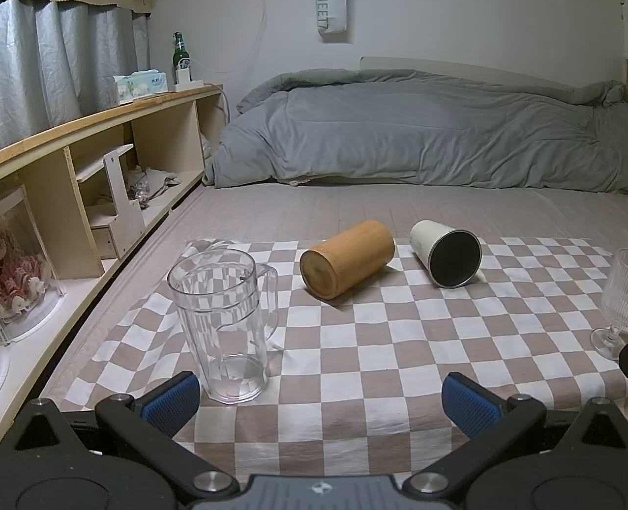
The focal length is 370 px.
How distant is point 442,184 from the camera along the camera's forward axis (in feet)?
3.76

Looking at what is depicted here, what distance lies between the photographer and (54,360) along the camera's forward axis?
17.57 inches

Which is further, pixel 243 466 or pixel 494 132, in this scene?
pixel 494 132

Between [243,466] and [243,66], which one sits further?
[243,66]

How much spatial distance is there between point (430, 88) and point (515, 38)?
0.55 meters

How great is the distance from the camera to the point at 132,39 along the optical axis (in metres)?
1.14

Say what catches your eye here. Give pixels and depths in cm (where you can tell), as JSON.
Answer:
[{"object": "bamboo cup", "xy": [347, 259], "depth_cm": 45.6}, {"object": "checkered cloth", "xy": [371, 354], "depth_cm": 37.9}, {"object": "clear plastic pitcher", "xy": [224, 324]}]

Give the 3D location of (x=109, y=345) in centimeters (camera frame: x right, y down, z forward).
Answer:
(-27.3, 11.4, 42.2)

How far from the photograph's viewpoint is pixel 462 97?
122.0 cm

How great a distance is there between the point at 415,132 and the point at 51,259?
1068 millimetres

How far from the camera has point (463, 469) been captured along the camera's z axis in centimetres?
5.9

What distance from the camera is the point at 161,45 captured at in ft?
4.23

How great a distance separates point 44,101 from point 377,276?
970 millimetres

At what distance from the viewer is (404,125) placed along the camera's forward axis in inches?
44.38

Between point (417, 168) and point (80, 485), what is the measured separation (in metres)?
1.18

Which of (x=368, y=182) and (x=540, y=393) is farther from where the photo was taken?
(x=368, y=182)

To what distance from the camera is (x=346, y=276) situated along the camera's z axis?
45.4 cm

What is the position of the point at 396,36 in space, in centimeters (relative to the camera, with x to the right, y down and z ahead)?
(32.7, -90.1, 127.7)
